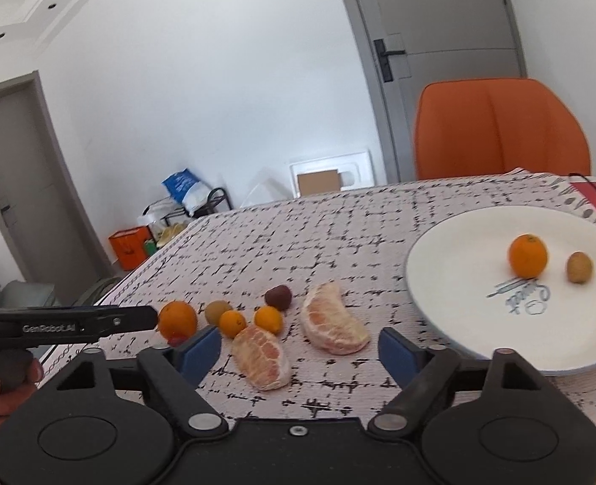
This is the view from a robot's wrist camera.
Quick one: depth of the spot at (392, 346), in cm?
Approx. 11.5 cm
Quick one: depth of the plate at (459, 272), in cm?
Approx. 24.7 cm
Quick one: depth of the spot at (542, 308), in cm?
Approx. 18.4 cm
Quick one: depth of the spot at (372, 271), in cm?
Approx. 30.0 cm
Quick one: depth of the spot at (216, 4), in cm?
Approx. 142.0 cm
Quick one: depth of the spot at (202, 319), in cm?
Approx. 30.5 cm
